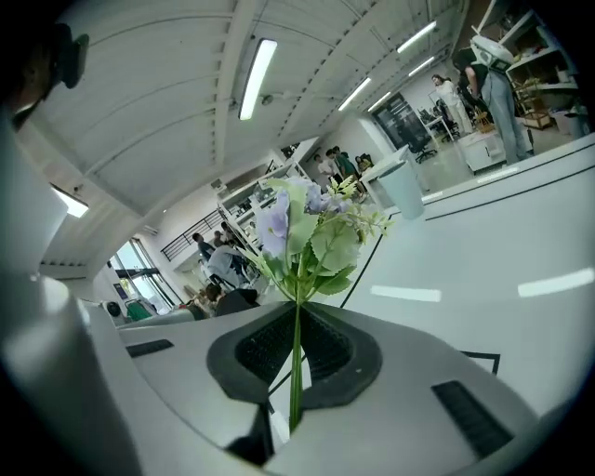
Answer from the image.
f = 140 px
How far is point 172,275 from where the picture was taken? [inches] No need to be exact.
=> ~219 in
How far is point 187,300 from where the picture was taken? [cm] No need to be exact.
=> ~537 cm
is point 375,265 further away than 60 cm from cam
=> nope
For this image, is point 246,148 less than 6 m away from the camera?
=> yep
